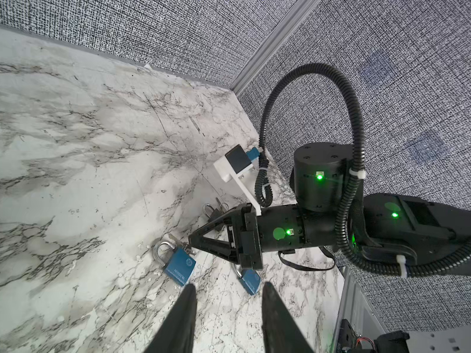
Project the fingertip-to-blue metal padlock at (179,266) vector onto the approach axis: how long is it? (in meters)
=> 0.133 meters
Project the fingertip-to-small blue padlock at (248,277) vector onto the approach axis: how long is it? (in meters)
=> 0.175 meters
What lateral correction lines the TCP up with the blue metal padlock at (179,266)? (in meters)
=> 0.065 meters left
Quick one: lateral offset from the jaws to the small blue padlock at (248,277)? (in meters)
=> 0.038 meters right
